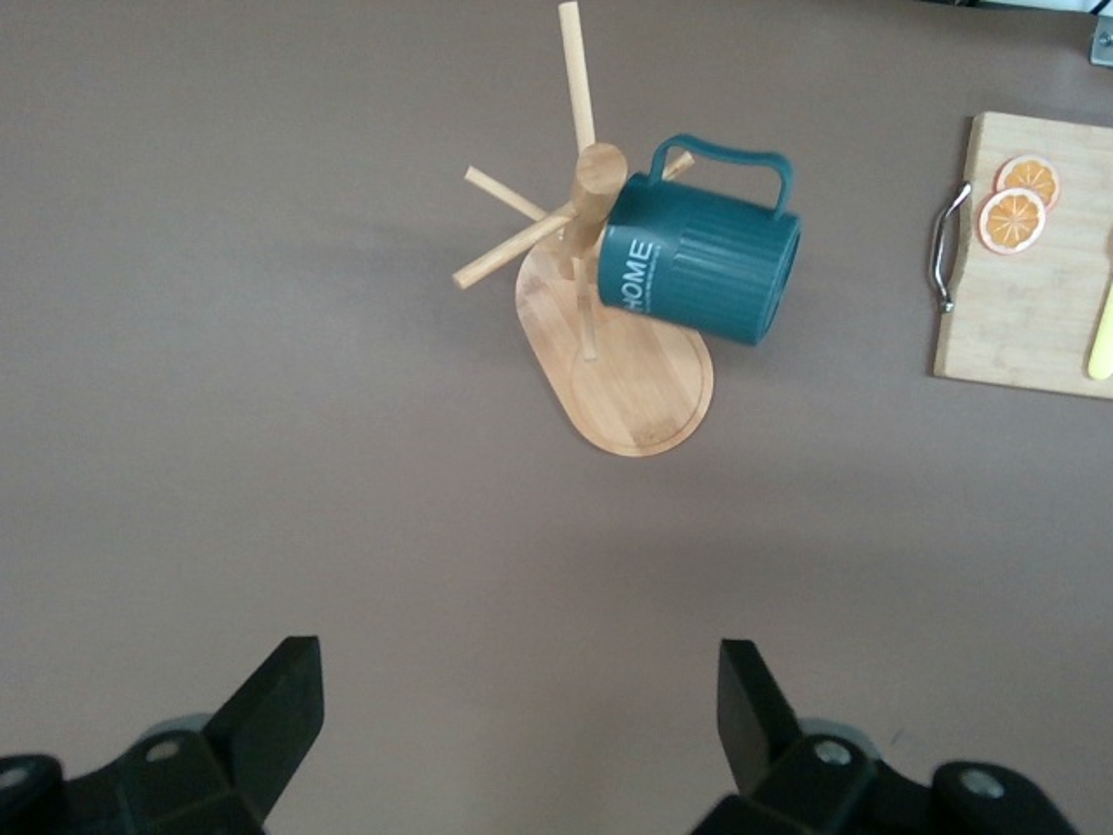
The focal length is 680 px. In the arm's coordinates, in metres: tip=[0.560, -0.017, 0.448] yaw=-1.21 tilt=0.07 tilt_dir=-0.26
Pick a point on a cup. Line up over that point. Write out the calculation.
Cup: pixel (696, 261)
Spot straight below the gripper: (530, 479)
Error right in the picture ≈ 0.084 m
Error up in the picture ≈ 0.134 m
Picture right, in the arm's axes = (cos(yaw), sin(yaw)) = (cos(-1.21), sin(-1.21)) = (0.353, -0.936)
Picture up, in the arm's axes = (-sin(yaw), cos(yaw)) = (0.936, 0.353)
Move = error right · picture right + error up · picture up = 0.084 · (0.353, -0.936) + 0.134 · (0.936, 0.353) = (0.155, -0.031) m
New position = tip + move = (0.560, -0.017) + (0.155, -0.031) = (0.715, -0.048) m
Length of the move = √(0.155² + (-0.031)²) = 0.158 m
Lined up already (within 0.02 m)? 0.158 ≥ 0.02, so no
